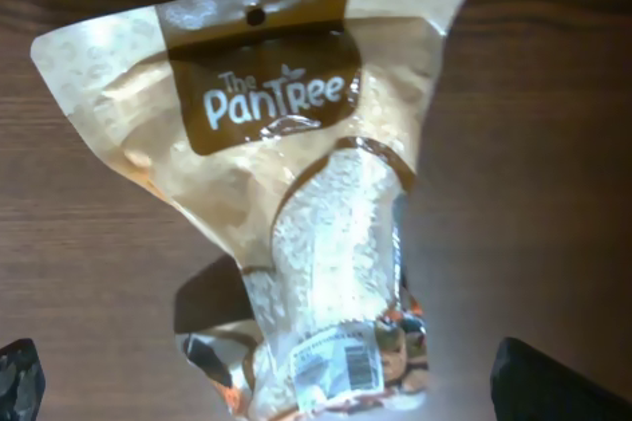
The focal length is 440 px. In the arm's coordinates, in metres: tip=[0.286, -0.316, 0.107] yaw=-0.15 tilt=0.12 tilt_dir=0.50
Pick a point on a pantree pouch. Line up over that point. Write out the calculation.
Pantree pouch: at (288, 217)
Going straight down, the gripper lands at: (252, 224)
Error right in the image ≈ 0.015 m
Error up in the image ≈ -0.001 m
Image right, in the arm's axes = (cos(yaw), sin(yaw)) = (cos(-0.15), sin(-0.15)) = (0.989, -0.149)
Image up, in the arm's axes = (-sin(yaw), cos(yaw)) = (0.149, 0.989)
Move = error right × image right + error up × image up = 0.015 × (0.989, -0.149) + (-0.001) × (0.149, 0.989) = (0.015, -0.003) m
Target = tip + move = (0.286, -0.316) + (0.015, -0.003) = (0.301, -0.319) m
Length of the move = √(0.015² + (-0.003)²) = 0.015 m
Lined up already (within 0.02 m)? 0.015 < 0.02, so yes
